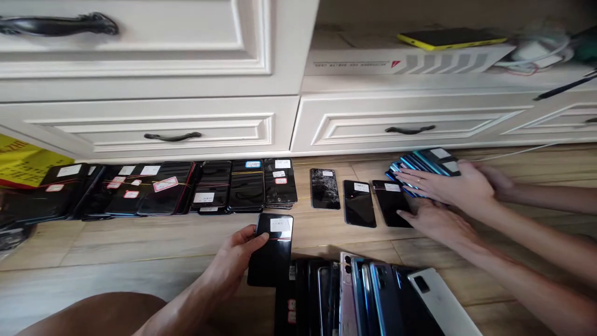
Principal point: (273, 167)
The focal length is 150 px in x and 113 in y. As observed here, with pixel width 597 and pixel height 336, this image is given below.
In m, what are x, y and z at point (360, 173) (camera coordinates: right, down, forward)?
(0.278, 0.024, 0.466)

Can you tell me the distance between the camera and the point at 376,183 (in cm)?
44.1

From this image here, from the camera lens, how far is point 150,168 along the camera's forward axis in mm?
346

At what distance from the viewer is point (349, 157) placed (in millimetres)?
503

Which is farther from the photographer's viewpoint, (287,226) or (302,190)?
(302,190)

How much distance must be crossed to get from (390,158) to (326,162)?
230 millimetres

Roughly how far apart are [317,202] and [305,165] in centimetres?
15.8

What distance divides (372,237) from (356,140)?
1.044 feet

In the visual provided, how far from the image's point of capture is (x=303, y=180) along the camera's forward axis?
0.444 m

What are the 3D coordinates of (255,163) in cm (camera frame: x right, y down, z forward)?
(-4.7, -1.4, 36.9)

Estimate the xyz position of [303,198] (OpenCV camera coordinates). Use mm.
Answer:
(83, 114, 409)

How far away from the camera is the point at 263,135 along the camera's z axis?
320 mm

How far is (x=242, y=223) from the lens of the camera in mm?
381

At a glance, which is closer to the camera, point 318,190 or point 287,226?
point 287,226

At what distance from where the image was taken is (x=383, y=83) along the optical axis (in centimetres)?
25.8

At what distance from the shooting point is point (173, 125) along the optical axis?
27.1cm

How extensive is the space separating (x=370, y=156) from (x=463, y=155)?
0.678 ft

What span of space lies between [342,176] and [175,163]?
1.543ft

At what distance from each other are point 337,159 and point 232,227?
0.422 metres

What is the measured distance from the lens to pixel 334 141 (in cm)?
34.8
